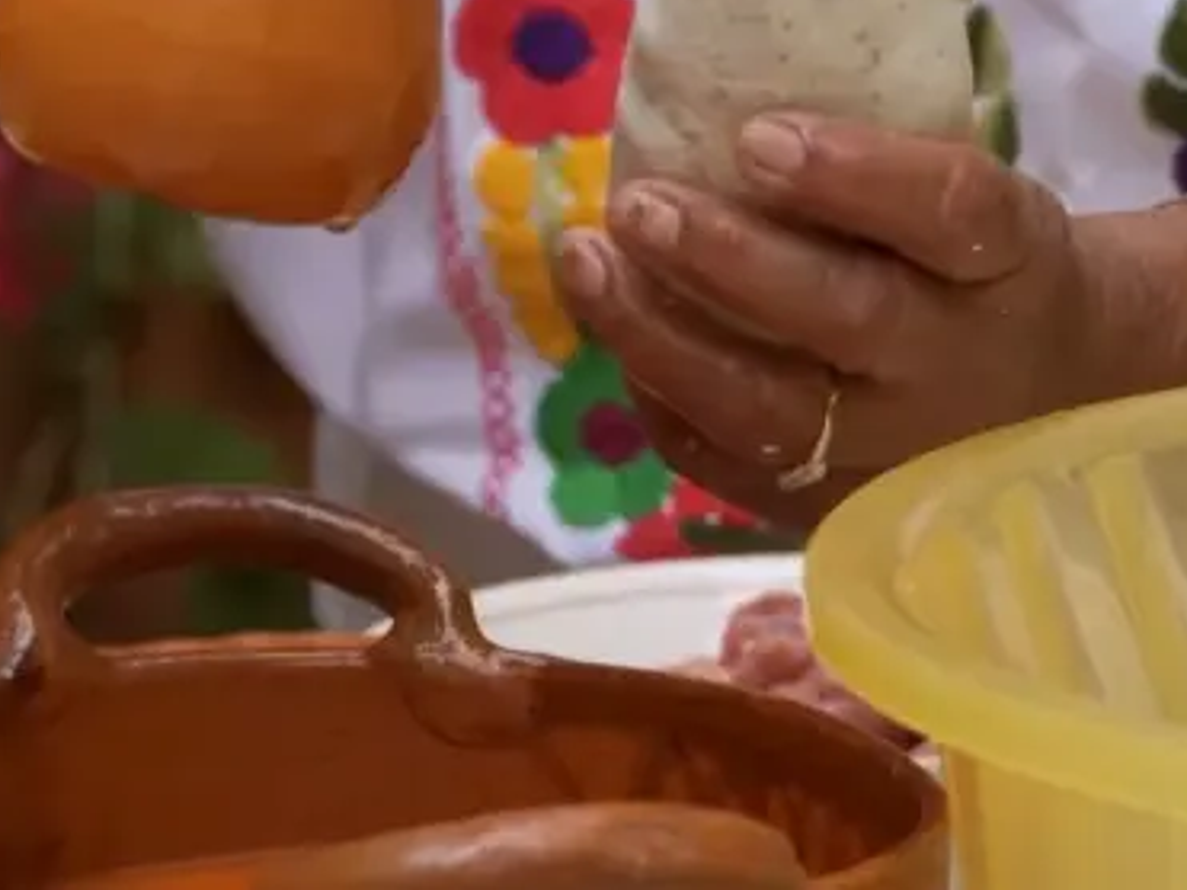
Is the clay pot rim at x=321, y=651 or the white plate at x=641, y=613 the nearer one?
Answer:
The clay pot rim
